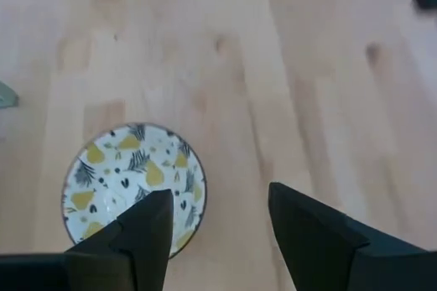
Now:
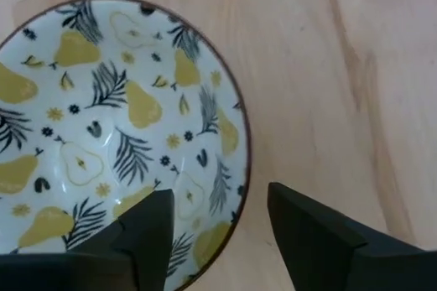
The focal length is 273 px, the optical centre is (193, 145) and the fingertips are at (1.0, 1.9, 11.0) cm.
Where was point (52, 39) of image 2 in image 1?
[121, 137]
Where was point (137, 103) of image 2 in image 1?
[151, 172]
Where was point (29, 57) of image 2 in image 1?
[108, 143]
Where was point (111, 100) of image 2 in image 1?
[137, 168]
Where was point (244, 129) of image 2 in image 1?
[204, 191]
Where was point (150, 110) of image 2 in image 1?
[158, 177]
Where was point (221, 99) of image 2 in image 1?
[196, 176]
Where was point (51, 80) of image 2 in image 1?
[112, 154]
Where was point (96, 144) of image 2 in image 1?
[124, 191]
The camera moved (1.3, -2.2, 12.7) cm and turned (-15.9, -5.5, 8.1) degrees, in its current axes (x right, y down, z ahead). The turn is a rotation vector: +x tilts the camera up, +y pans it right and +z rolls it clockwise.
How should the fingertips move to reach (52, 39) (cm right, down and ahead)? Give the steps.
Same point in image 1: (121, 137)
Lens distortion: small
Without the rotation = (121, 137) rotated by (15.9, 5.5, -8.1) degrees = (140, 69)
Parallax in x = 140 - 52 = 88 px
Pixels from centre = 140 - 193 = -53 px
Depth = (focal length * move right - pixels from centre * move ahead) / parallax = (273 * 1.3 - (-53) * 12.7) / 88 = (354.9 - (-673.1)) / 88 = 1028 / 88 = 11.7 cm
Right of the camera = (x - centre x) * depth / focal length = (52 - 193) * 11.7 / 273 = -6.0 cm
Down from the camera = (y - centre y) * depth / focal length = (39 - 145) * 11.7 / 273 = -4.5 cm
From the fingertips = (right, down, depth) - fingertips = (-6.0, -4.5, 11.7) - (1.0, 1.9, 11.0) = (-7.0, -6.4, 0.7) cm
Would the fingertips close on that exact spot? no
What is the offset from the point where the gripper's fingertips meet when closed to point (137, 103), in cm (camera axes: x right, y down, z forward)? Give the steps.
Same point in image 1: (151, 172)
Lens distortion: small
Without the rotation = (151, 172) rotated by (15.9, 5.5, -8.1) degrees = (176, 100)
Parallax in x = 176 - 137 = 39 px
Pixels from centre = 176 - 193 = -17 px
Depth = (focal length * move right - pixels from centre * move ahead) / parallax = (273 * 1.3 - (-17) * 12.7) / 39 = (354.9 - (-215.9)) / 39 = 570.8 / 39 = 14.6 cm
Right of the camera = (x - centre x) * depth / focal length = (137 - 193) * 14.6 / 273 = -3.0 cm
Down from the camera = (y - centre y) * depth / focal length = (103 - 145) * 14.6 / 273 = -2.2 cm
From the fingertips = (right, down, depth) - fingertips = (-3.0, -2.2, 14.6) - (1.0, 1.9, 11.0) = (-4.0, -4.1, 3.6) cm
Would the fingertips close on that exact spot? no
